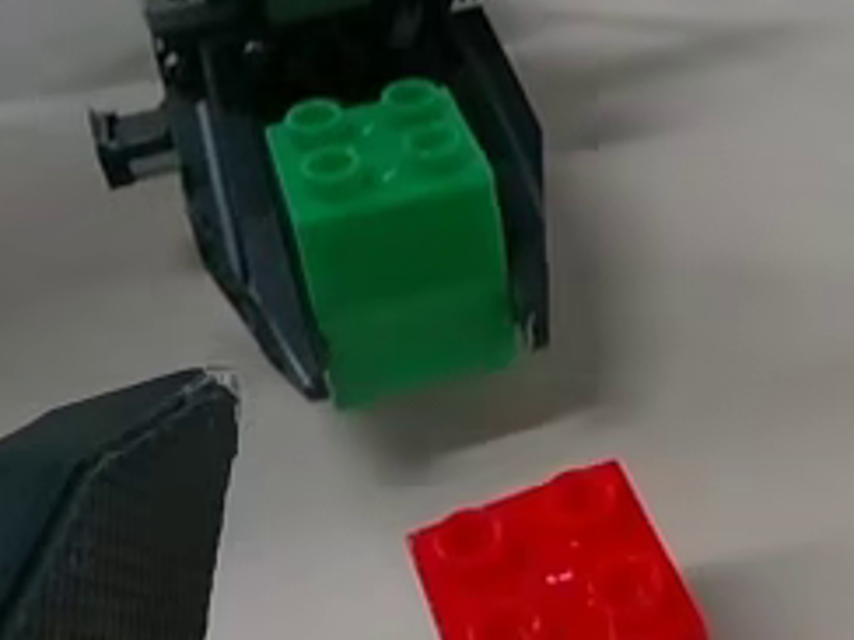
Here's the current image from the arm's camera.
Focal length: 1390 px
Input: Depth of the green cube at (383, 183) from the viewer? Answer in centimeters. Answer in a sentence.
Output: The camera sees the green cube at (383, 183) at a depth of 21 centimeters.
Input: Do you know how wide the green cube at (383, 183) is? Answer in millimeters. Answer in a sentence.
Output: The width across the green cube at (383, 183) works out to 31 millimeters.
